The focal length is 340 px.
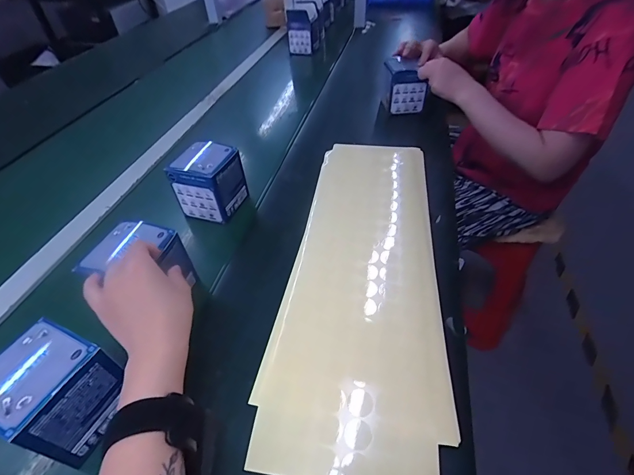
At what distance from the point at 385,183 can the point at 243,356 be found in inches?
14.11

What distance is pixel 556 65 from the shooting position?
2.023ft

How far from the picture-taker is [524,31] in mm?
676

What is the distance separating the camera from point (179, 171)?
48.9 centimetres

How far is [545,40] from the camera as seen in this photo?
2.108 ft

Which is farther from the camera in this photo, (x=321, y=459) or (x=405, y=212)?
(x=405, y=212)

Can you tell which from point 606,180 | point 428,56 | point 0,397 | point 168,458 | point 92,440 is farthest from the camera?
point 606,180

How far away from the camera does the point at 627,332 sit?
1.214 m

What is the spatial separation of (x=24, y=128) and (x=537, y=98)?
1.304 metres

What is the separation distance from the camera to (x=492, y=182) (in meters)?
0.851

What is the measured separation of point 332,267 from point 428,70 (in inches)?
18.89

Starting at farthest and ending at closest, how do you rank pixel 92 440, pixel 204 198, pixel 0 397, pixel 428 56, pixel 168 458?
pixel 428 56
pixel 204 198
pixel 92 440
pixel 0 397
pixel 168 458

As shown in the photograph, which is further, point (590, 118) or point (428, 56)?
point (428, 56)

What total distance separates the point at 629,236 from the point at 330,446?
1634 mm

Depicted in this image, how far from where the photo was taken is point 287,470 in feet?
0.974

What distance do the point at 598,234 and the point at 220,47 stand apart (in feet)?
5.685

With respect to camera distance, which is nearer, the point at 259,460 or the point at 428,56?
the point at 259,460

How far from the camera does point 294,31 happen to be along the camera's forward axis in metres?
1.083

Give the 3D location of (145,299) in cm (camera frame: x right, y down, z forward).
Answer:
(-14.2, 5.1, 27.8)

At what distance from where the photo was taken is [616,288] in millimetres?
1378

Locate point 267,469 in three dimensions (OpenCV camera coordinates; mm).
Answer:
(-44, 205, 299)

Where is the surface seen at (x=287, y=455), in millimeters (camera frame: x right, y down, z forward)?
(-27, 197, 306)

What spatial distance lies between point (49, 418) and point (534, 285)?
163.1 cm
